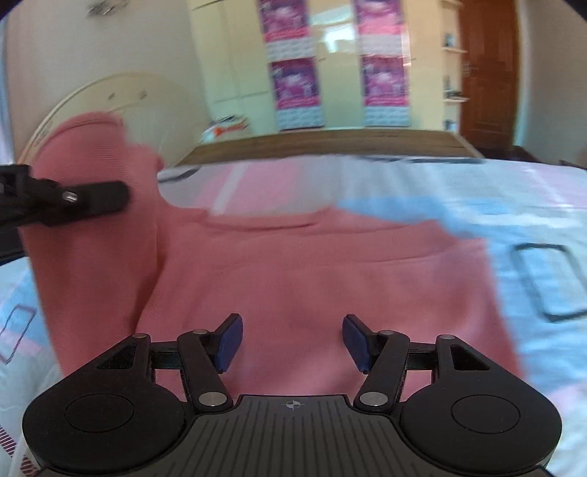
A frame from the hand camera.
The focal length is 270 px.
### Would the spot at (x=111, y=72) be farther from the viewpoint than the brown door at (x=488, y=73)?
No.

### Would the pink ribbed knit garment at (x=293, y=271) be farther from the viewpoint than the wooden strip at (x=330, y=142)?
No.

### Would the curved cream headboard at (x=121, y=88) be farther from the viewpoint than the spot at (x=398, y=61)?
No.

